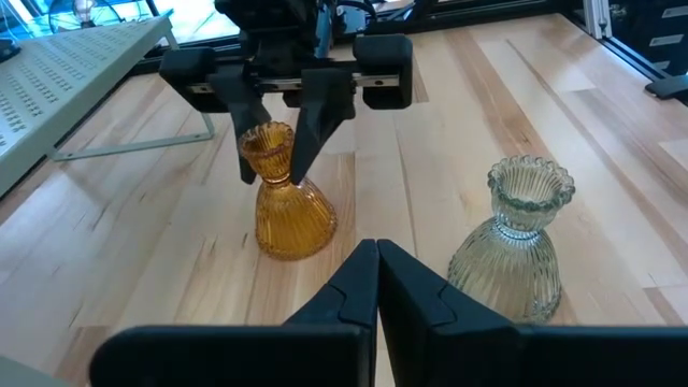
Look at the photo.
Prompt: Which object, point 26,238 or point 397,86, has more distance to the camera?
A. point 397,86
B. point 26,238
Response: B

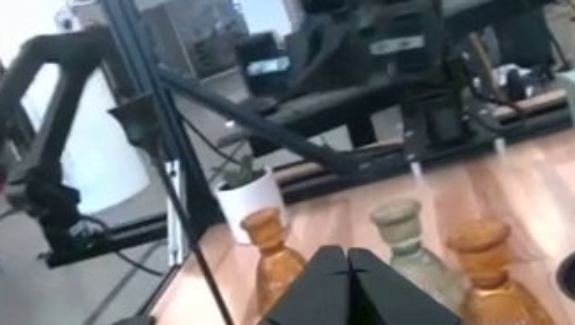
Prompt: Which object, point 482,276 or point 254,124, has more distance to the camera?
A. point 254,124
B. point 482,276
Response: A

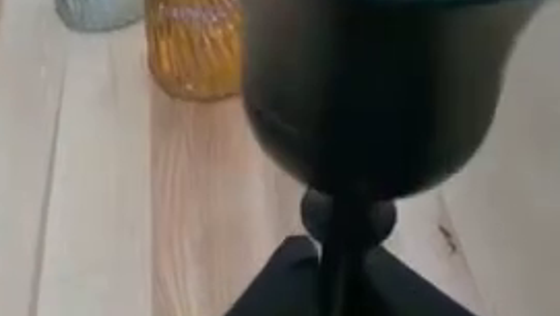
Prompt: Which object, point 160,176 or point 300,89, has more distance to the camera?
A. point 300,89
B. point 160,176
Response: B

